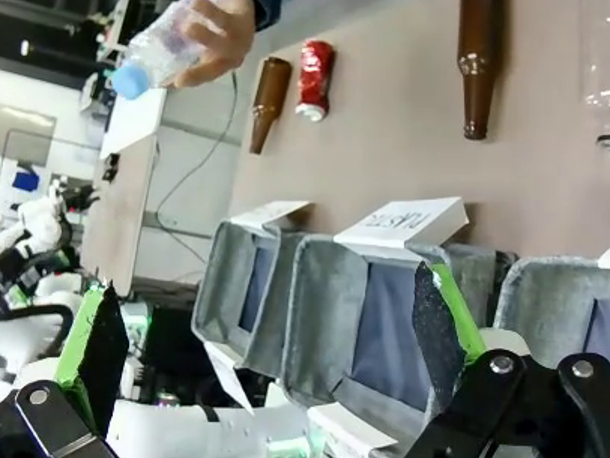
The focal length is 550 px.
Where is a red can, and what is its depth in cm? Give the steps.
Location: (314, 77)
Edges: (311, 120), (319, 41)
Apparent span = √((319 − 311)² + (120 − 41)²) = 79 px
True span ≈ 12.2 cm
Distance from the camera = focal length × true span / apparent span = 550 × 12.2 / 79 = 84.9 cm
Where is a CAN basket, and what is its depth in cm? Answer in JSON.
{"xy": [540, 295], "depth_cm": 37.6}
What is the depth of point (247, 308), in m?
0.878
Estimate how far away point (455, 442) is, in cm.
7.8
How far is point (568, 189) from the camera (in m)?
0.422
